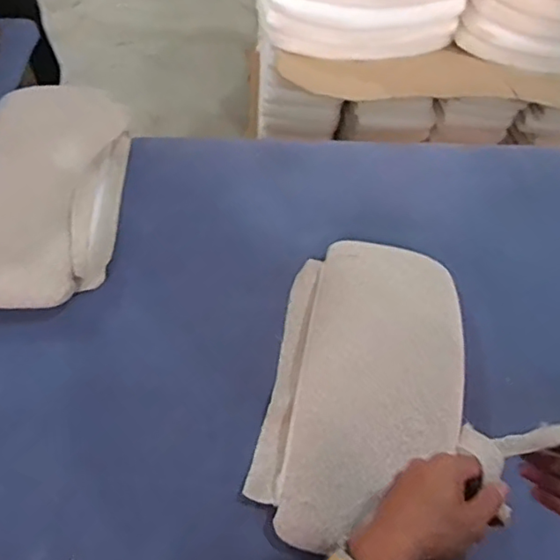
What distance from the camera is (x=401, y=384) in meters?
0.726

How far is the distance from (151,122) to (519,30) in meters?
1.219

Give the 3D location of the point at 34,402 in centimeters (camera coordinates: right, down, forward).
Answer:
(-32.9, 16.5, 76.1)

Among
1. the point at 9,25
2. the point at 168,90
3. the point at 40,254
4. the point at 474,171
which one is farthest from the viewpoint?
the point at 168,90

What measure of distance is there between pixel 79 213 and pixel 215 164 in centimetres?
24.2

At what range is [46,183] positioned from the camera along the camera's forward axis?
92.1 centimetres

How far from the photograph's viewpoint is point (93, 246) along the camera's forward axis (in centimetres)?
84.5

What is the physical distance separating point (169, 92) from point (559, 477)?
2.216 metres

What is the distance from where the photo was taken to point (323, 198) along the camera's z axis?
37.29 inches

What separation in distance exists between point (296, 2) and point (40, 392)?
98.6 centimetres

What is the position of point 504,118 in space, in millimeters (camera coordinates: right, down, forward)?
(594, -426, 1512)

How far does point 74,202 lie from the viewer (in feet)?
2.779

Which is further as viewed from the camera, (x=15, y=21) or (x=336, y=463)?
(x=15, y=21)

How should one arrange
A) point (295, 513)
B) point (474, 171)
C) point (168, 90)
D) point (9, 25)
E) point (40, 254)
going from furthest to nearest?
1. point (168, 90)
2. point (9, 25)
3. point (474, 171)
4. point (40, 254)
5. point (295, 513)

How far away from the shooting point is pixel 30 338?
0.804m

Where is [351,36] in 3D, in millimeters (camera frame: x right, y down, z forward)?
(169, -573, 1360)

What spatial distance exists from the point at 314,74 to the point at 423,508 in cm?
111.2

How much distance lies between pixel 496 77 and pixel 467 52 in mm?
113

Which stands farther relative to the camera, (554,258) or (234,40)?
(234,40)

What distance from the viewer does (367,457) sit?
0.678 metres

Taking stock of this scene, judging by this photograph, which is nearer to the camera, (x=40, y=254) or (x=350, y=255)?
(x=40, y=254)

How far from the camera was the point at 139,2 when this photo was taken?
92.74 inches

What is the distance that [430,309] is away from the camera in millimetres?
802
